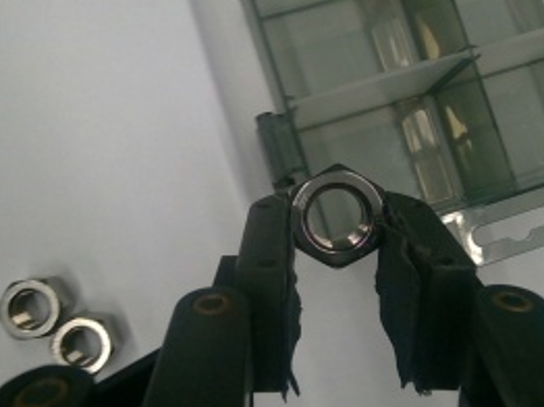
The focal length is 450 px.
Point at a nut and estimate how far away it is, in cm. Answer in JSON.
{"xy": [337, 250], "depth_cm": 9.6}
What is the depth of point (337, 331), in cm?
18.0
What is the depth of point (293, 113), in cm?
14.2
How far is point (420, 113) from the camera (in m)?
0.185
